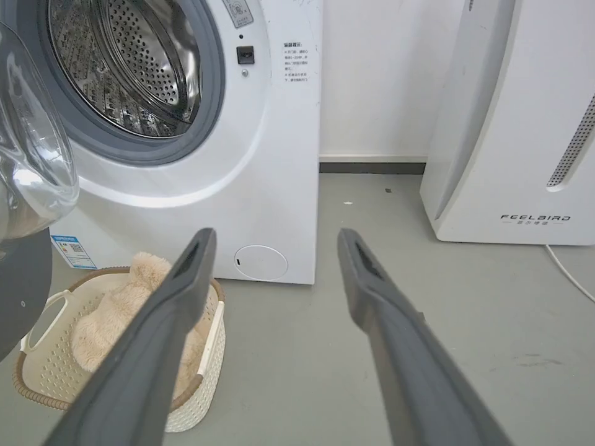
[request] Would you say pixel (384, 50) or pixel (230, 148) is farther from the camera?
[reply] pixel (384, 50)
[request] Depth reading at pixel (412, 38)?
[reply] roughly 784 mm
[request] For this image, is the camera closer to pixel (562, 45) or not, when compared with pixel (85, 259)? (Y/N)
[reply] Y
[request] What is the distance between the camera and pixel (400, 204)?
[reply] roughly 923 mm
